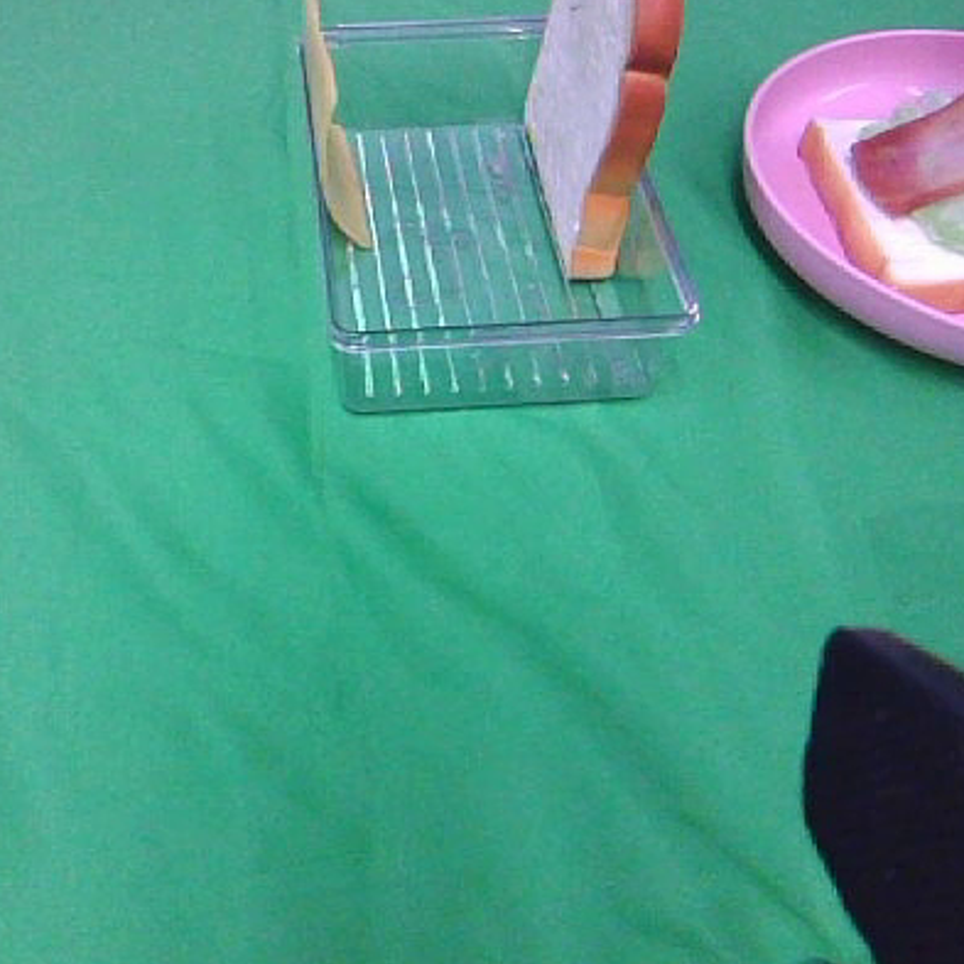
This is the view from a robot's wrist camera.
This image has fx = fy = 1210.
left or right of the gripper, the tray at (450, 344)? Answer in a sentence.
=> For the tray at (450, 344), it's right.
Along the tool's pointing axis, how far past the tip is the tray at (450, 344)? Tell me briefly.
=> About 31.4 cm, forward only.
